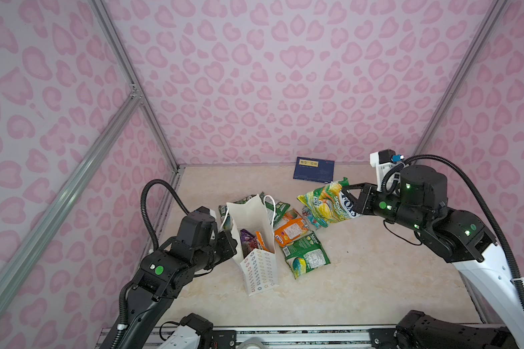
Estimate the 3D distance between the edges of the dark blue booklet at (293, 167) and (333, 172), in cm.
19.0
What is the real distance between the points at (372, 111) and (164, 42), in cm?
82.8
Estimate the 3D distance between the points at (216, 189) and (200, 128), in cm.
27.7
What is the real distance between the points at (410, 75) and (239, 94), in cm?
65.2
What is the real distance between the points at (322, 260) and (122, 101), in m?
0.902
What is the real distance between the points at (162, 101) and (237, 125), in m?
0.306
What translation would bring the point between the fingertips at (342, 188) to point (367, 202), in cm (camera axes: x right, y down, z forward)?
2.7, 2.8, -10.2
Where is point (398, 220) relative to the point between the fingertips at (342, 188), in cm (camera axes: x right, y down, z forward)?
7.8, 6.2, -13.0
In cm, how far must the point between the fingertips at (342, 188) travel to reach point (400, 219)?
16.8
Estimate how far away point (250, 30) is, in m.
0.824
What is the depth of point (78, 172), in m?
0.663
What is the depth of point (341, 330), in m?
0.776
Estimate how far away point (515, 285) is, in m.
0.385
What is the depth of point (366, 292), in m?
0.852
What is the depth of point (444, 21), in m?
0.799
